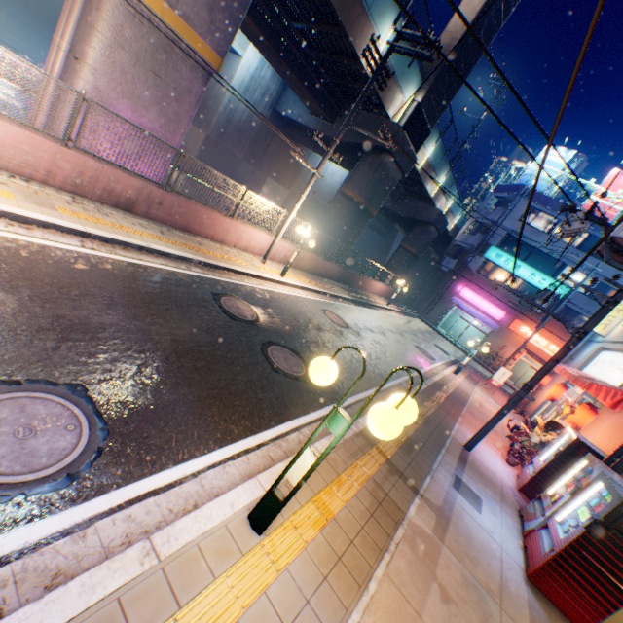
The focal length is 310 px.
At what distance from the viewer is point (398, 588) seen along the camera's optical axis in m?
3.70

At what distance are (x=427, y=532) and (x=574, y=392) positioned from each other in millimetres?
14904

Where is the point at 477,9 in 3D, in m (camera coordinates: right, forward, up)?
(8.58, 16.11, 15.63)

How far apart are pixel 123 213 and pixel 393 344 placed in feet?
40.9

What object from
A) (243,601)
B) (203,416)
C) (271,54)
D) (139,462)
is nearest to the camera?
(243,601)

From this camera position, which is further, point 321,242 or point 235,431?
point 321,242

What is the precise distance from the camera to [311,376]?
2.94 metres

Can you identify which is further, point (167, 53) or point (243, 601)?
point (167, 53)

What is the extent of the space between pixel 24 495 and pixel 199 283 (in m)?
6.08

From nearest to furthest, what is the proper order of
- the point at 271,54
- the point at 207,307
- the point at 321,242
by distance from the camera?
the point at 207,307, the point at 271,54, the point at 321,242

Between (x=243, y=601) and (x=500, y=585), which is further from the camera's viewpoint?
(x=500, y=585)

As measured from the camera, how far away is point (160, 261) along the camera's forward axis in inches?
314

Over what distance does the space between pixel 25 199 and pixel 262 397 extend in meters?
6.24

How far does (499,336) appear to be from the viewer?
3034 centimetres

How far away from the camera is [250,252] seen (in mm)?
13172

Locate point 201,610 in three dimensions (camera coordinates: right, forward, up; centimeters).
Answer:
(-88, 248, -238)

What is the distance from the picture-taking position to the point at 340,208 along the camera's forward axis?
1950 centimetres

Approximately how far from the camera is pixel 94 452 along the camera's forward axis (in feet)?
10.6

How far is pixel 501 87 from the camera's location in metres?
24.8

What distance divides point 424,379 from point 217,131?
1962 cm

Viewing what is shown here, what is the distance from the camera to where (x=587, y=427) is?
1012 centimetres

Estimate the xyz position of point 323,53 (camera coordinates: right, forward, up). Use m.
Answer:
(0.59, 15.18, 12.59)

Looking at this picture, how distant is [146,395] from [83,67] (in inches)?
345
